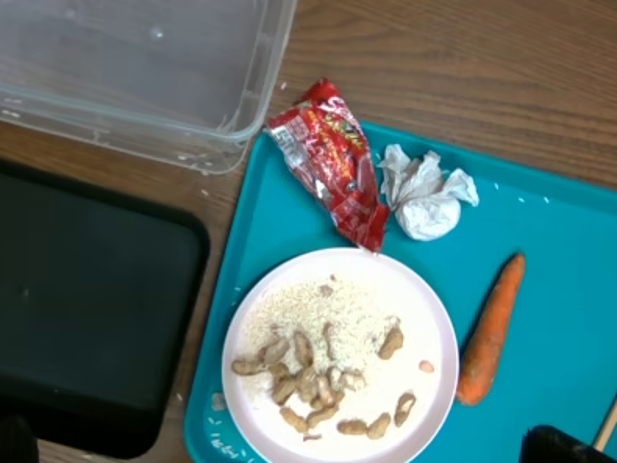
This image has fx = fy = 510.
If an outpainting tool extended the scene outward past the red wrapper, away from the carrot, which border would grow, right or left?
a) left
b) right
a) left
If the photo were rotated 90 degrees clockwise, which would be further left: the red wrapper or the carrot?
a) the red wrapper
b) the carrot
b) the carrot
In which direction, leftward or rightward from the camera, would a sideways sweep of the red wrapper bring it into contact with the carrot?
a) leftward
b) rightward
b) rightward
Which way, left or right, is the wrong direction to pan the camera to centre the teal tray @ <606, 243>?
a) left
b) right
a) left
